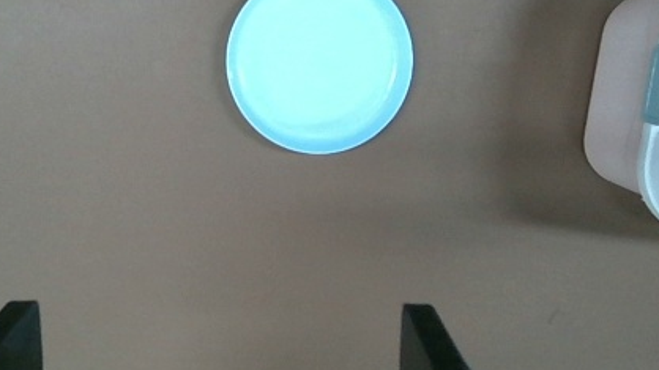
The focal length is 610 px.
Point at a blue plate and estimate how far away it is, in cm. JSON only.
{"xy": [319, 52], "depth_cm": 62.0}
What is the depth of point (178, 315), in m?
0.64
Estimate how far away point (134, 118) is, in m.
0.63
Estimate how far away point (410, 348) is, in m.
0.14
